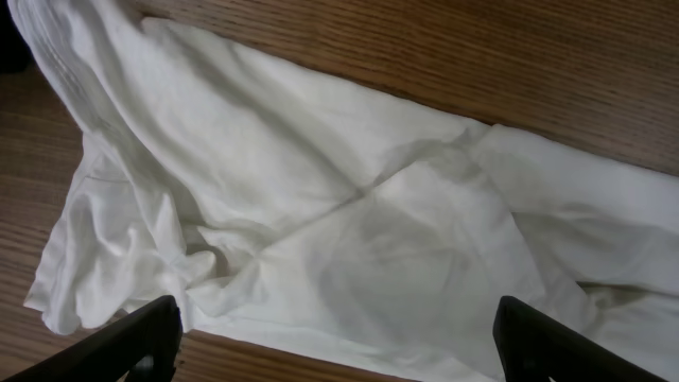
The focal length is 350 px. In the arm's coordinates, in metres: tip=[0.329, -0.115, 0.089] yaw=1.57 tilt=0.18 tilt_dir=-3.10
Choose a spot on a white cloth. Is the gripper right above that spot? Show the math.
White cloth: pixel (335, 215)
Spot straight below the gripper: (340, 206)
Offset right in the image ≈ -0.002 m
Offset up in the image ≈ -0.006 m
Image right, in the arm's axes = (cos(yaw), sin(yaw)) = (cos(1.57), sin(1.57)) = (0.001, 1.000)
Image up, in the arm's axes = (-sin(yaw), cos(yaw)) = (-1.000, 0.001)
Move = offset right × image right + offset up × image up = -0.002 × (0.001, 1.000) + (-0.006) × (-1.000, 0.001) = (0.006, -0.002) m
New position = tip + move = (0.329, -0.115) + (0.006, -0.002) = (0.335, -0.117) m
Distance to move = √(0.006² + (-0.002)²) = 0.006 m
Lined up (within 0.02 m)? 0.006 < 0.02, so yes
